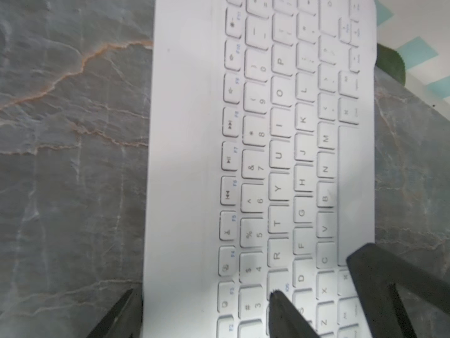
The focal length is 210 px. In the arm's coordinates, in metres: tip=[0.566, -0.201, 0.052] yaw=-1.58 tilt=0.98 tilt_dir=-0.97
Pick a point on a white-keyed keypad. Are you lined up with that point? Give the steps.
White-keyed keypad: pixel (292, 92)
Going straight down, the gripper lands at: (190, 296)
Error right in the picture ≈ 0.052 m
Error up in the picture ≈ 0.099 m
Picture right, in the arm's axes = (cos(yaw), sin(yaw)) = (cos(-1.58), sin(-1.58)) = (-0.009, -1.000)
Picture up, in the arm's axes = (-sin(yaw), cos(yaw)) = (1.000, -0.009)
Move = error right · picture right + error up · picture up = 0.052 · (-0.009, -1.000) + 0.099 · (1.000, -0.009) = (0.099, -0.053) m
New position = tip + move = (0.566, -0.201) + (0.099, -0.053) = (0.665, -0.254) m
Distance to move = √(0.099² + (-0.053)²) = 0.112 m
Lined up (within 0.02 m)? 0.112 ≥ 0.02, so no
